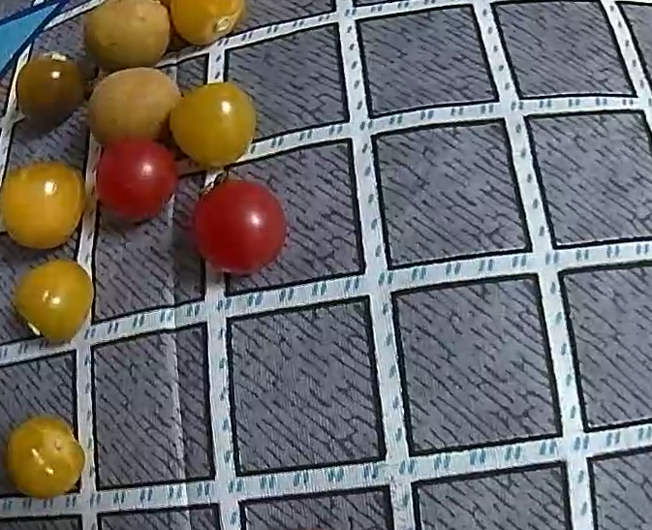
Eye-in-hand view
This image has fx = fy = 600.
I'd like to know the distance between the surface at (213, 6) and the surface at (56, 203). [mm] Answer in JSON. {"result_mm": 70}
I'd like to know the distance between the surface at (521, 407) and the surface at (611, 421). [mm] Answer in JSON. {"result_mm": 21}
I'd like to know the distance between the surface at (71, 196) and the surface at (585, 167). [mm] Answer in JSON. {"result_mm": 131}
